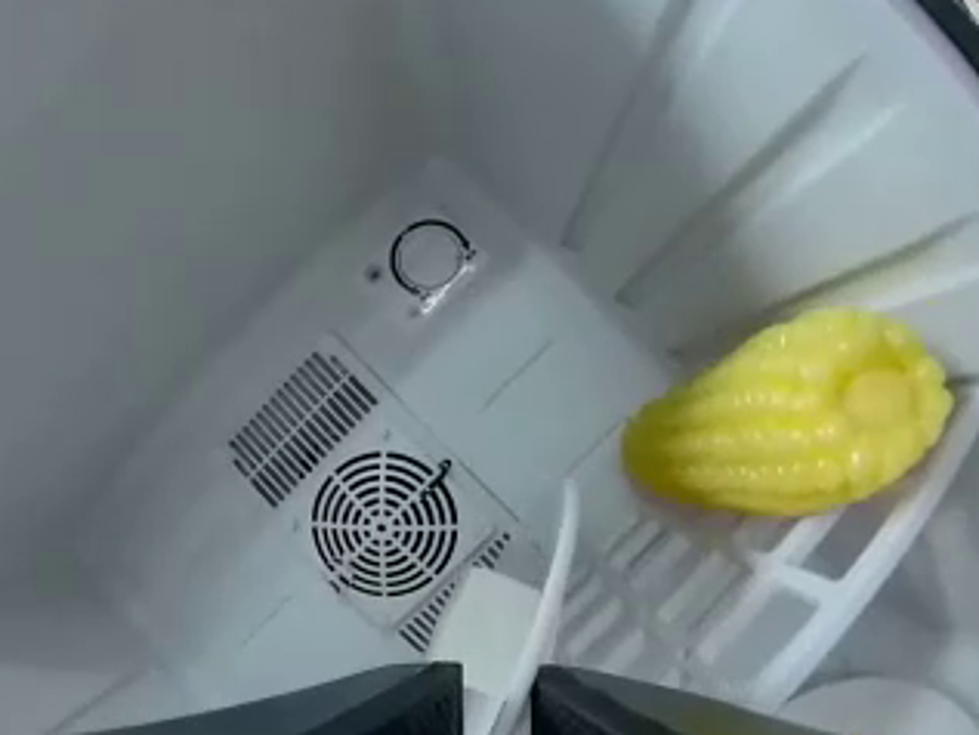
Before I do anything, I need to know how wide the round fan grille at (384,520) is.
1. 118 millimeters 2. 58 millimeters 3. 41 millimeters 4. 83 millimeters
4

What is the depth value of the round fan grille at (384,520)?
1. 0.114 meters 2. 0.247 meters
2

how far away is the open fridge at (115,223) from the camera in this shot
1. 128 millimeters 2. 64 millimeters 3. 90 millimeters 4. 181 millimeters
1

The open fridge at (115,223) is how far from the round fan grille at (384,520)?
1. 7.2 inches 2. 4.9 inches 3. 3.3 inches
1

